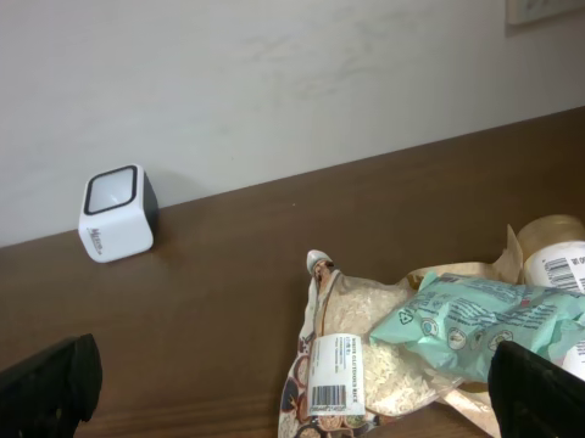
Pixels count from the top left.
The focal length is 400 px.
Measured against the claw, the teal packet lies right.
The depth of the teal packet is 22.7cm.
